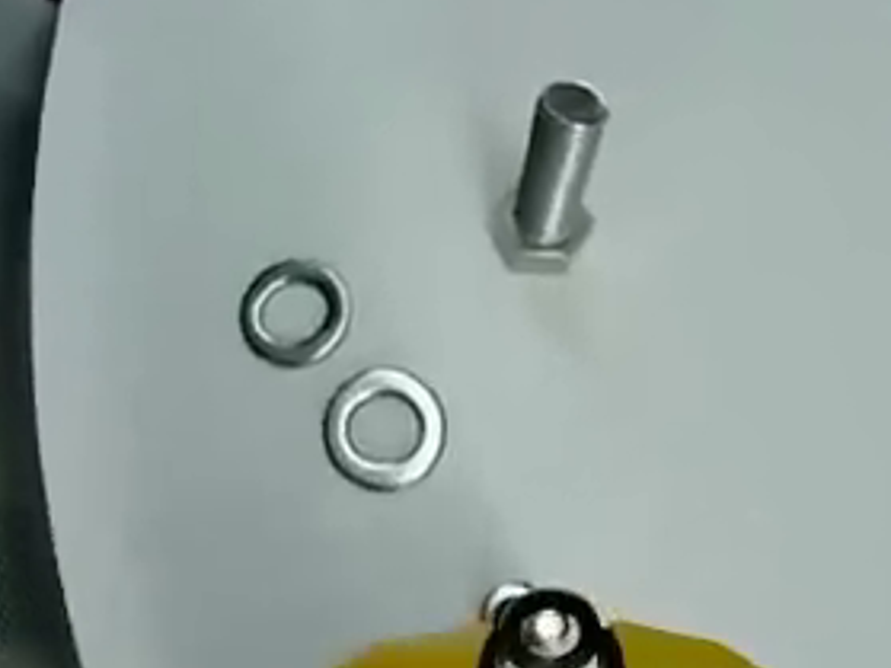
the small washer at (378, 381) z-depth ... 20 centimeters
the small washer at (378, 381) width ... 3 centimeters
